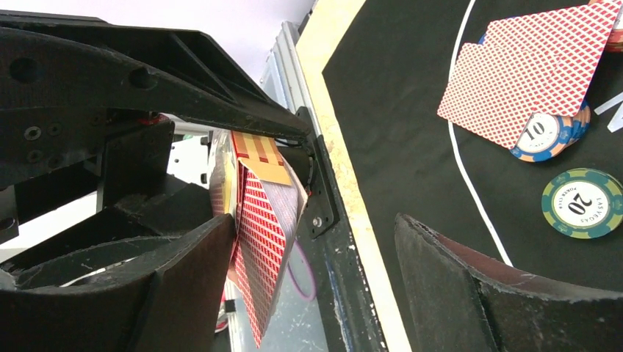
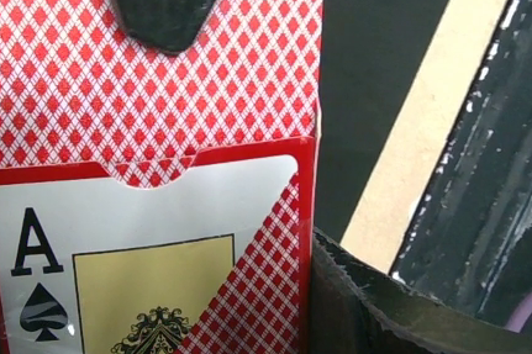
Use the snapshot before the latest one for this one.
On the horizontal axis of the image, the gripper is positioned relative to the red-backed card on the left.
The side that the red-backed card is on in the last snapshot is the left.
